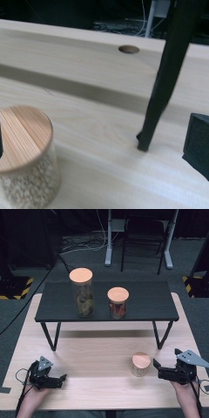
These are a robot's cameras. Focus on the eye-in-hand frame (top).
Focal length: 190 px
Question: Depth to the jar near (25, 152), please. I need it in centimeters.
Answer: 12.9 centimeters.

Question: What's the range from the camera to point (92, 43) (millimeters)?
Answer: 487 millimeters.

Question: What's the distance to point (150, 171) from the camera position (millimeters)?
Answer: 225 millimeters.

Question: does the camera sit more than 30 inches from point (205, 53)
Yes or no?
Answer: No.

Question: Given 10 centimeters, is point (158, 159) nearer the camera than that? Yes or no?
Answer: No.

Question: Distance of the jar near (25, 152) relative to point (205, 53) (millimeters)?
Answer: 464 millimeters.

